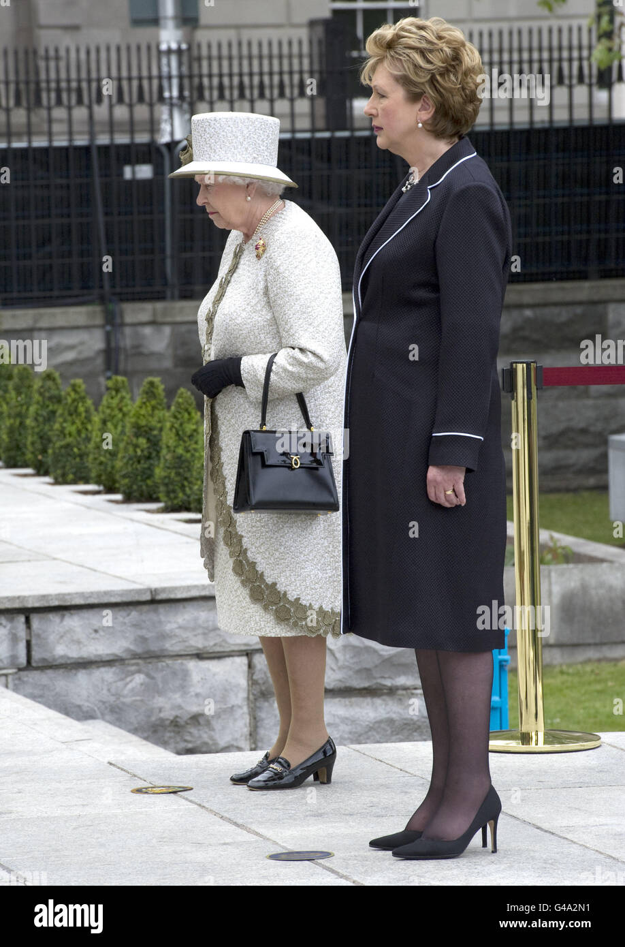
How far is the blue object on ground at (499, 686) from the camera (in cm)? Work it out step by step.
Edge pixels: (504, 630), (503, 730)
True size ≈ 37.9 cm
Size in pixels = sqrt((504 - 503)^2 + (730 - 630)^2) = 100 px
Focal length ≈ 2910 px
Depth = focal length * true size / size in pixels = 2910 * 37.9 / 100 = 1102.9 cm
